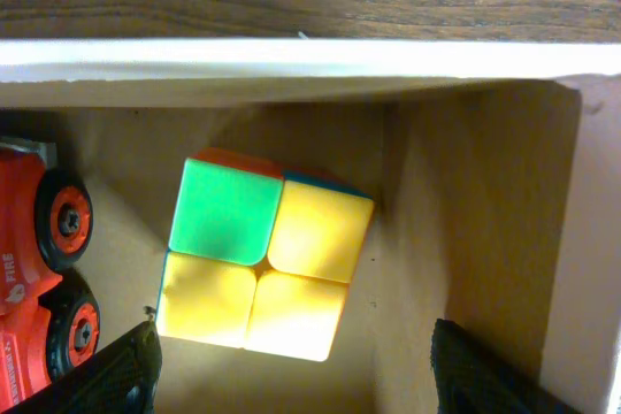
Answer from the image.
Input: If the red toy truck were dragged vertically to the bottom of the photo, would the bottom-left quarter contain it?
Output: yes
Input: To make the multicoloured cube located at [270, 223] bump the red toy truck by a sideways shove, should the shove go rightward or leftward, as the camera sees it?
Output: leftward
Input: If objects in the photo were listed from top to bottom, which of the multicoloured cube located at [270, 223] or the red toy truck would come later?
Output: the red toy truck
